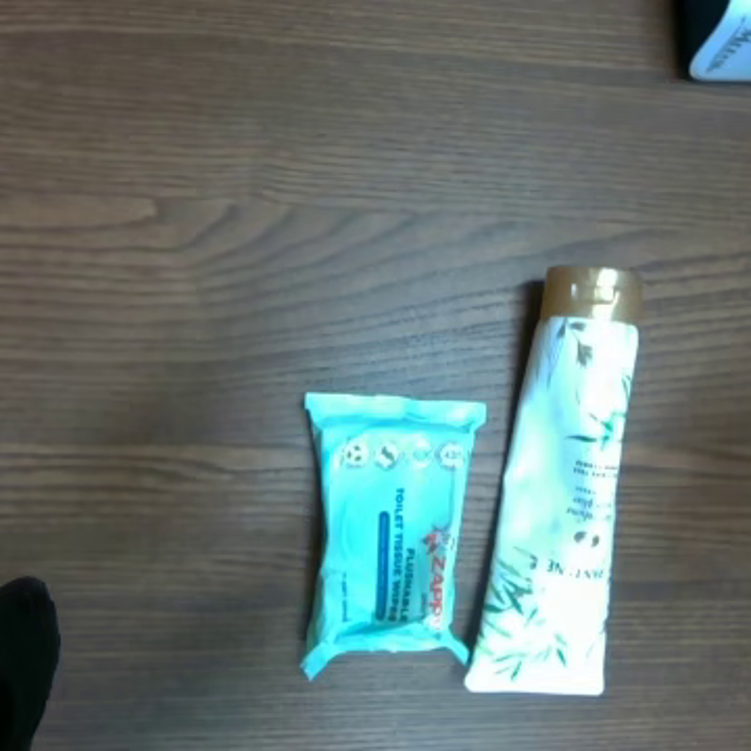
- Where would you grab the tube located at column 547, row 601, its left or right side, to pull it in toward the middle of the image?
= left
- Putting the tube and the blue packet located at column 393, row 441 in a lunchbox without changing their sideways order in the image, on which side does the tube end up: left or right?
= right
